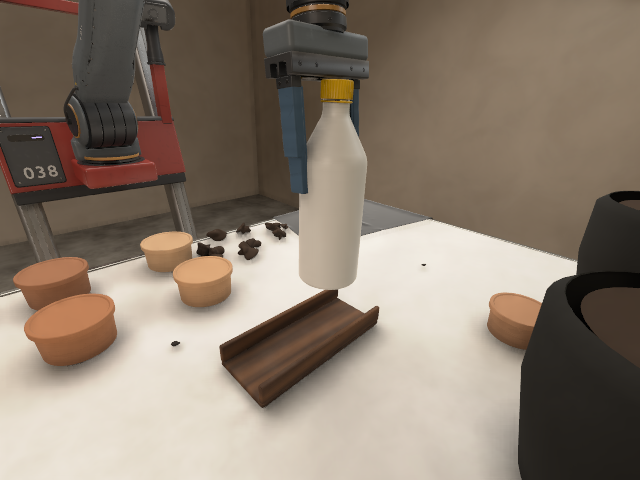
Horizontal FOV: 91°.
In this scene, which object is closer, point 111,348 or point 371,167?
point 111,348

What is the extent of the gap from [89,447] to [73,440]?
0.02m

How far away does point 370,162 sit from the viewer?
8.723 ft

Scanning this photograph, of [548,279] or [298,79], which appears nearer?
[298,79]

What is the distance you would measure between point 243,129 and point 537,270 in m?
3.40

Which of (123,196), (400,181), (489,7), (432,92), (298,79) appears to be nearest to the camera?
(298,79)

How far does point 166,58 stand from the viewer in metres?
2.82

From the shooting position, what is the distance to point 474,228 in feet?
7.19

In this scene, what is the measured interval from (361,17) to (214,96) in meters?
1.64

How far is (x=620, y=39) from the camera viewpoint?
58.29 inches

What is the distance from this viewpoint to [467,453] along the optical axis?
1.136 feet

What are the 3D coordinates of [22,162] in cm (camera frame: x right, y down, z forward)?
(-72.9, -19.0, 77.3)

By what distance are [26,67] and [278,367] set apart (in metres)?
3.04

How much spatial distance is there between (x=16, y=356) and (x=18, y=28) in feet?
9.32

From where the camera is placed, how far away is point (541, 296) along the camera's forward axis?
0.64 metres

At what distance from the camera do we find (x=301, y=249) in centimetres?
42.9

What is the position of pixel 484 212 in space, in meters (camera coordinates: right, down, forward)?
(1.104, -0.184, 2.117)

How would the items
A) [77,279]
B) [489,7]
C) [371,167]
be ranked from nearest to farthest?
[77,279], [489,7], [371,167]

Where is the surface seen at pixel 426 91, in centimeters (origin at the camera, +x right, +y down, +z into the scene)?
(73.4, -102.4, 217.6)

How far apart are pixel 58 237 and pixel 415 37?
314.2cm

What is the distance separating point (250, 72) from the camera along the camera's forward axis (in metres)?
3.41

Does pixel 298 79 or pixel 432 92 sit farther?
pixel 432 92

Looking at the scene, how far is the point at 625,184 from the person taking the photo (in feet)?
5.25
